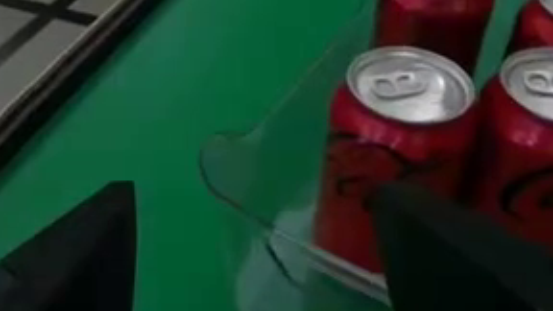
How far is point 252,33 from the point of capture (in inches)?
21.25

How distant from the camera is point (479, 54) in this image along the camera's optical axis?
385 mm

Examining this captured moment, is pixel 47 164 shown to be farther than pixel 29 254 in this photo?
Yes

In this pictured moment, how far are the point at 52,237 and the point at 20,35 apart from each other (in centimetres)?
216.7

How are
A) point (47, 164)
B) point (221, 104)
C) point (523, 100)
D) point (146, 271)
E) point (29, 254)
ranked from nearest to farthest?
1. point (29, 254)
2. point (523, 100)
3. point (146, 271)
4. point (47, 164)
5. point (221, 104)

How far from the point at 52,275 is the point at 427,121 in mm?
221

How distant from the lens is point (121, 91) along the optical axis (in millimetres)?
480

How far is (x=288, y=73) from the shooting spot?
502mm

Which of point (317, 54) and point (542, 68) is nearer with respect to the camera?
point (542, 68)

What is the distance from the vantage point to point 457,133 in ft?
0.900

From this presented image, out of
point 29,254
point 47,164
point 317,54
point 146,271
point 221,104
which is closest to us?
point 29,254

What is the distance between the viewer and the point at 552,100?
280mm

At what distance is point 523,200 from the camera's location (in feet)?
0.944

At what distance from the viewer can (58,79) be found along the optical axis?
46.1 centimetres

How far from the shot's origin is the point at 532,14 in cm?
34.1

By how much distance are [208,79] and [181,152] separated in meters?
0.082

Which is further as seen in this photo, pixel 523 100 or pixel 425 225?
pixel 523 100

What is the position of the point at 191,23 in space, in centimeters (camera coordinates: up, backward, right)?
(11.8, -54.8, -7.7)

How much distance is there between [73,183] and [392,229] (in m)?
0.346

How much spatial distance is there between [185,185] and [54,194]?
0.087 meters

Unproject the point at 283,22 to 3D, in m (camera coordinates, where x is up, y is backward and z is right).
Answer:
(0.119, -0.553, 0.005)

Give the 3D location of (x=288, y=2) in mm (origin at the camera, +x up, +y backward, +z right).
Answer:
(142, -576, 11)

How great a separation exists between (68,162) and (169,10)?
0.203 metres
